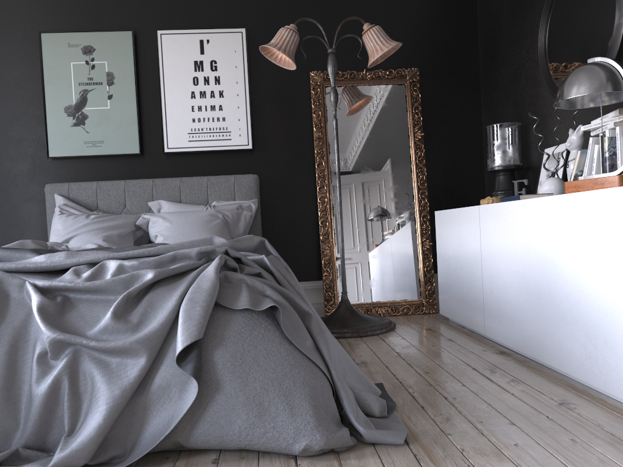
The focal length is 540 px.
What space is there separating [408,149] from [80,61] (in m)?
2.94

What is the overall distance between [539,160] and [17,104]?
429 cm

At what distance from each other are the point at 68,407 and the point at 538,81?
3669mm

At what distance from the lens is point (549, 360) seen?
269 centimetres

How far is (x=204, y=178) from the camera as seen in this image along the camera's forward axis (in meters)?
4.62

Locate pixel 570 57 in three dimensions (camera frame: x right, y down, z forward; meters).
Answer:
(1.65, -1.19, 3.44)

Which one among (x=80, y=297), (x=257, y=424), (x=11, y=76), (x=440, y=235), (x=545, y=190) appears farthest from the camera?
(x=11, y=76)

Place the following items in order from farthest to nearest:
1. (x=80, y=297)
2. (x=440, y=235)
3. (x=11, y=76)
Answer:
(x=11, y=76) > (x=440, y=235) > (x=80, y=297)

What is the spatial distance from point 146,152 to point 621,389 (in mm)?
3960

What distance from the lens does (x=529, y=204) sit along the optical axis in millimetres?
2806

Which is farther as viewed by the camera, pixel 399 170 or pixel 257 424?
pixel 399 170

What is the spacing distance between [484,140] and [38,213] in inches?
158

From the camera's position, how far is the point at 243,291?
2137mm

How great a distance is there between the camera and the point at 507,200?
3097mm

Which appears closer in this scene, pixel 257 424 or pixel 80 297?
pixel 257 424

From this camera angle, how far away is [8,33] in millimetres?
4606

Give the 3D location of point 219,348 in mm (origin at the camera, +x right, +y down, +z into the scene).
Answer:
(-335, 378, 1963)

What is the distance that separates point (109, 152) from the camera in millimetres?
4644

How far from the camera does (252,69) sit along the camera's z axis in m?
4.78

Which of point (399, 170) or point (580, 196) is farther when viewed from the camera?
point (399, 170)

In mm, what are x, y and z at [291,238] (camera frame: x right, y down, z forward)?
(-183, -56, 4836)

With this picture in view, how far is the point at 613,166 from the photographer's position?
8.46 ft

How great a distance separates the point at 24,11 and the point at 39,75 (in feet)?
1.83
